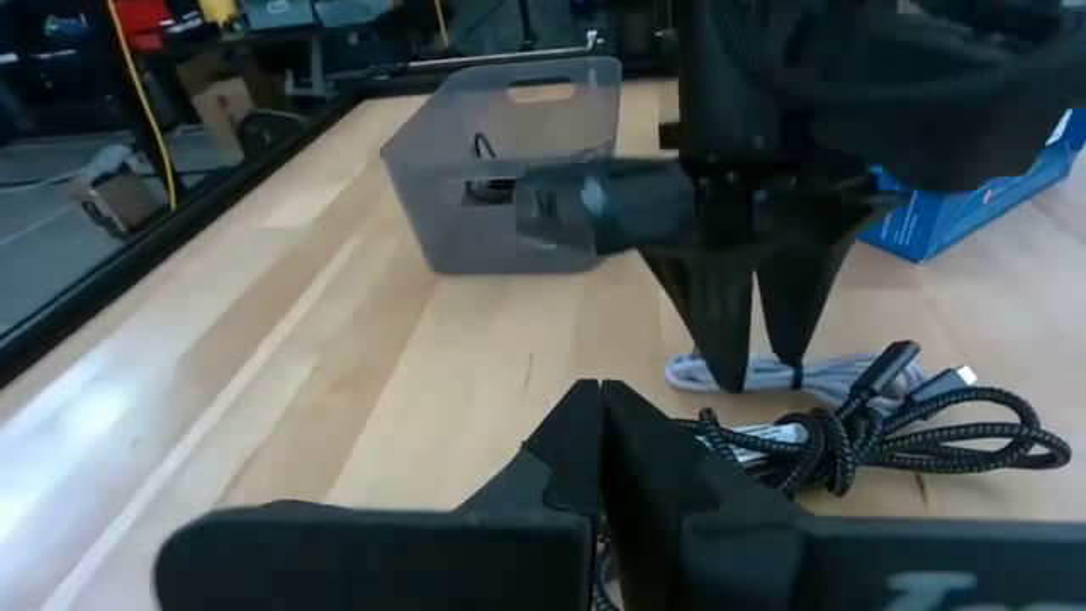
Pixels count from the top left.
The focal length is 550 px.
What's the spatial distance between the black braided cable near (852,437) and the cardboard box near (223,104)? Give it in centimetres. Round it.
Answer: In the real scene, the black braided cable near (852,437) and the cardboard box near (223,104) are separated by 368 cm, point to point.
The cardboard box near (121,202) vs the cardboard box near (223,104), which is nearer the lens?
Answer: Comparing the cardboard box near (121,202) and the cardboard box near (223,104), the smaller distance from the camera belongs to the cardboard box near (121,202).
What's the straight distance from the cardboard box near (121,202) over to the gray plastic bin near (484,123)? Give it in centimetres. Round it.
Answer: The distance of the cardboard box near (121,202) from the gray plastic bin near (484,123) is about 267 cm.
